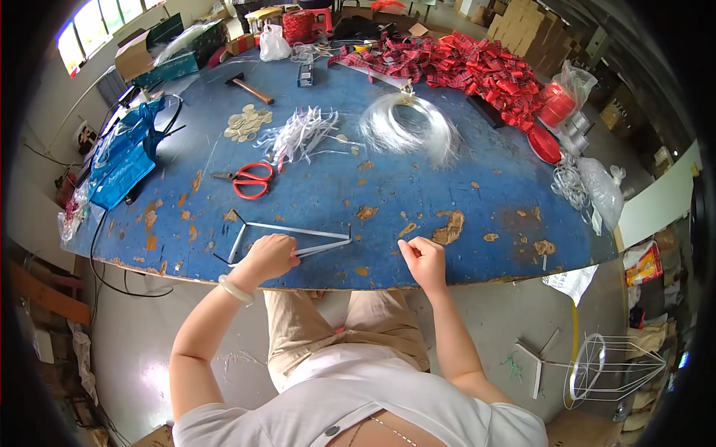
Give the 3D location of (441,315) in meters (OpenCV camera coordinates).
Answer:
(0.149, 0.158, 0.373)

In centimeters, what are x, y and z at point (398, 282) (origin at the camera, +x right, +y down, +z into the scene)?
(7.6, 10.3, 42.3)

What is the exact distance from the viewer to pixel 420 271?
379mm

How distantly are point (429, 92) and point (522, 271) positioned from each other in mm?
616

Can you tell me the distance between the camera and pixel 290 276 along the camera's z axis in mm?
411

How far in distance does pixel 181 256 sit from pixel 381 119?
1.927 feet

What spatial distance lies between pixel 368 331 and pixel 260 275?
1.074 ft

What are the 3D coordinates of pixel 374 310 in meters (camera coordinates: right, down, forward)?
(0.042, 0.209, 0.555)

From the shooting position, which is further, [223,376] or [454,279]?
[223,376]

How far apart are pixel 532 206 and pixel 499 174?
0.455ft

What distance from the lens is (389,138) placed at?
1.729 feet

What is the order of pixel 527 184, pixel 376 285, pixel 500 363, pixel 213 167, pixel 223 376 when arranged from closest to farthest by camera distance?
pixel 376 285 → pixel 213 167 → pixel 527 184 → pixel 223 376 → pixel 500 363

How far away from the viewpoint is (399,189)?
1.613 ft

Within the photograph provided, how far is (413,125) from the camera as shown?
0.552 metres

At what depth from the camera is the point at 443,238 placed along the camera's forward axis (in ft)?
1.511

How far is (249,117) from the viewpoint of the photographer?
54.2 cm

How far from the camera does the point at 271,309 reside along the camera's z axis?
0.575 metres

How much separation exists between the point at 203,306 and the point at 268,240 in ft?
0.483

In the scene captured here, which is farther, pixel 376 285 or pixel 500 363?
pixel 500 363

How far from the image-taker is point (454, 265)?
44.4cm

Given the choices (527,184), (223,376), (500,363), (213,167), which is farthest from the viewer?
(500,363)

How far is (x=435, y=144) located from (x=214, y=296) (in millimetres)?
570

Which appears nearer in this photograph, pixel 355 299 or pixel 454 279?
pixel 454 279
